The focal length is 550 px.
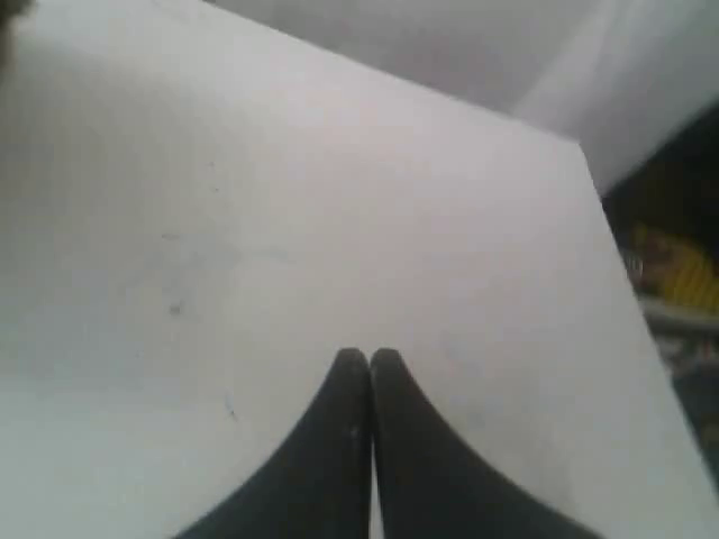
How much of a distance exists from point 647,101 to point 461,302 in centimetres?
38.6

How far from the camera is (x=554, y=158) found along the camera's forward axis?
576mm

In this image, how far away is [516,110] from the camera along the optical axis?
2.099ft

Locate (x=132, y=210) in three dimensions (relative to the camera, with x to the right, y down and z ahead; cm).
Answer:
(-13.9, -2.2, 34.2)

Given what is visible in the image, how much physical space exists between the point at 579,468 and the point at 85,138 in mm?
380

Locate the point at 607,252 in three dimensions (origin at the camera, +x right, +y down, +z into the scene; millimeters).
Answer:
(230, 5, 514)

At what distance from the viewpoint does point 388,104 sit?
1.690 feet

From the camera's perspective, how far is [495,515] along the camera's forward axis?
6.2 cm

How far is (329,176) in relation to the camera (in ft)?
1.41

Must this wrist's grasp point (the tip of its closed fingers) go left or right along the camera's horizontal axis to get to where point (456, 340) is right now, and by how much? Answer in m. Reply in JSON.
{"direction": "right", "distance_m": 0.066}

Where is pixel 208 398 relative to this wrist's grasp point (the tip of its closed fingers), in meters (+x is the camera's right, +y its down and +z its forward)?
(-0.081, 0.047, 0.175)

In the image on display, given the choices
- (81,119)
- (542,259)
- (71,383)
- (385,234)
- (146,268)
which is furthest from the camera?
(542,259)

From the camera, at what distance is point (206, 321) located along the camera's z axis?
1.047ft

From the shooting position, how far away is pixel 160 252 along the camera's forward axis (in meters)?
0.33

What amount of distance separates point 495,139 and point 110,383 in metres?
0.42

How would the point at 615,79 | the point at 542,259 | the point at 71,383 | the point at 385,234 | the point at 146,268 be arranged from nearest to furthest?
the point at 71,383
the point at 146,268
the point at 385,234
the point at 542,259
the point at 615,79

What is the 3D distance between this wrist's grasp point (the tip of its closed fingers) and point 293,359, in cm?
21.2

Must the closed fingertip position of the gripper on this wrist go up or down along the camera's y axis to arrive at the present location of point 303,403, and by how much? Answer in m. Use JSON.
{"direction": "down", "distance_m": 0.055}

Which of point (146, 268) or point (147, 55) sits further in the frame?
point (147, 55)

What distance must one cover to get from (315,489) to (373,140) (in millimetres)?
425

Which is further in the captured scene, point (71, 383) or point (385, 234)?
point (385, 234)

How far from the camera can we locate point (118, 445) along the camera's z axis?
26.6 cm

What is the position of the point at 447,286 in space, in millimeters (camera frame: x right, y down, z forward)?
(66, 30, 410)

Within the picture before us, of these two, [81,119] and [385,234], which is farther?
[385,234]

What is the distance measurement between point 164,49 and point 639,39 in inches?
17.90

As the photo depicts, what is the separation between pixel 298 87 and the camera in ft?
1.57
